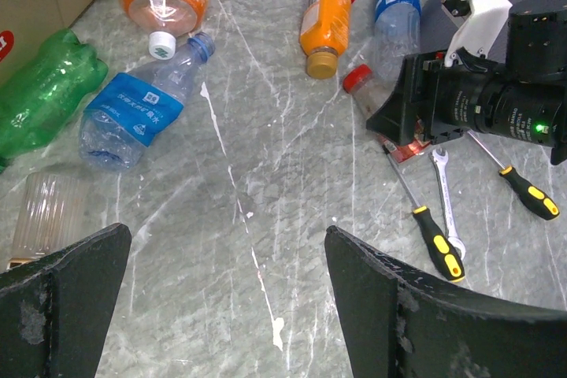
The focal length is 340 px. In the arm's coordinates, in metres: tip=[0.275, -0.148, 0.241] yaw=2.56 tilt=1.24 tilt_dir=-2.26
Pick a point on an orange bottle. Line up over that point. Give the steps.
Orange bottle: pixel (325, 27)
Going straight down, the gripper lands at: (168, 275)
Gap right in the picture ≈ 0.170 m
Gap up in the picture ≈ 0.317 m
Picture right, in the arm's axes = (cos(yaw), sin(yaw)) = (cos(2.56), sin(2.56)) = (-0.836, 0.549)
Picture up, in the arm's axes = (-sin(yaw), cos(yaw)) = (-0.549, -0.836)
Move = gap right × picture right + gap up × picture up = 0.170 × (-0.836, 0.549) + 0.317 × (-0.549, -0.836) = (-0.316, -0.172) m
Goal = tip + move = (0.275, -0.148) + (-0.316, -0.172) = (-0.041, -0.320) m
Length of the move = √((-0.316)² + (-0.172)²) = 0.360 m
Lined up before the move (within 0.02 m)? 0.360 ≥ 0.02, so no
